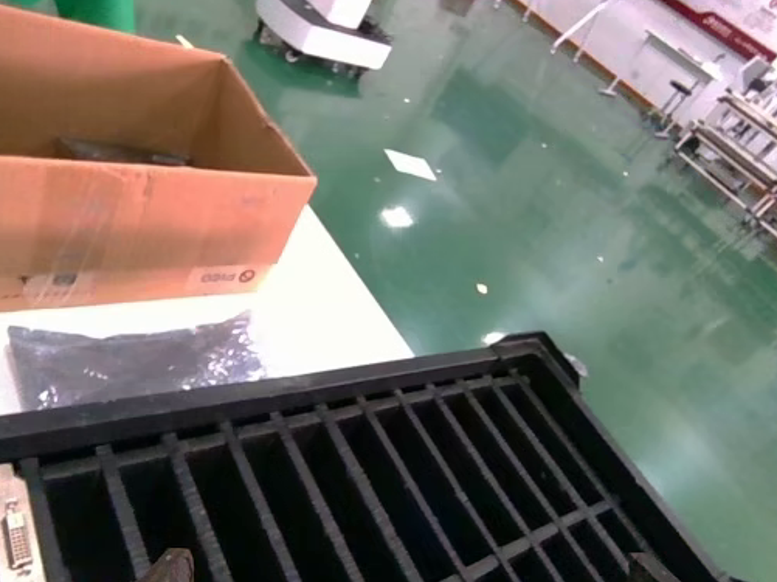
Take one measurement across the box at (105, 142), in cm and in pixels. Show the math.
True size ~ 29.0 cm
Opposite edges: (97, 28), (118, 302)
Size in pixels = sqrt((118 - 97)**2 + (302 - 28)**2) = 275 px
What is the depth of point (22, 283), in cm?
52.0
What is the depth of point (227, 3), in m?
3.575
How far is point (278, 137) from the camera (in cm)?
64.9
